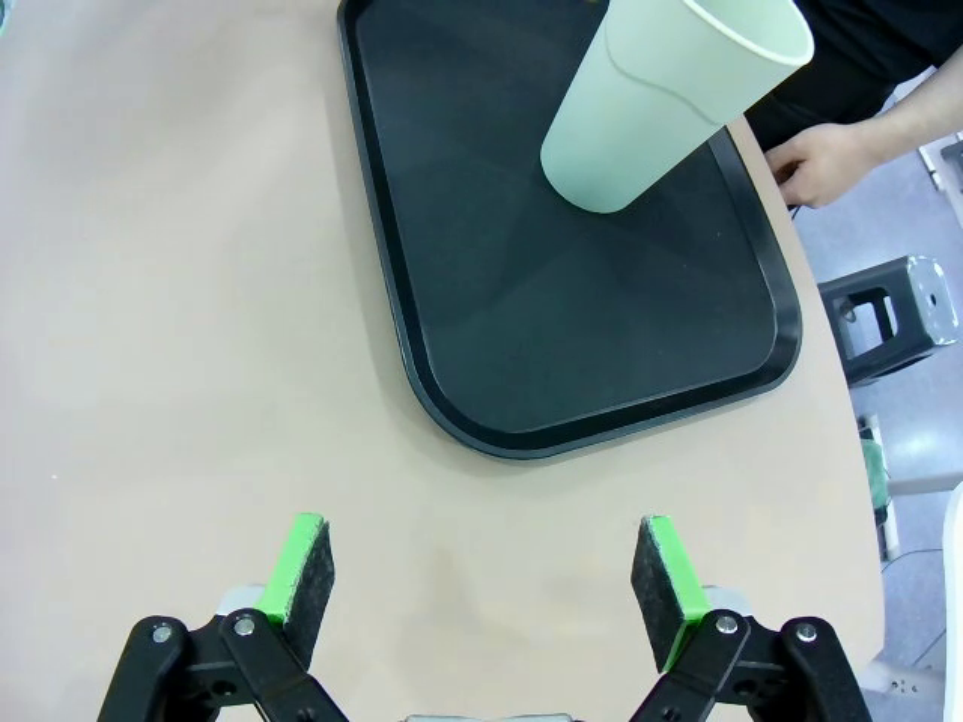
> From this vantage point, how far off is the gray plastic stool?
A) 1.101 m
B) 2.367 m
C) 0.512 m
A
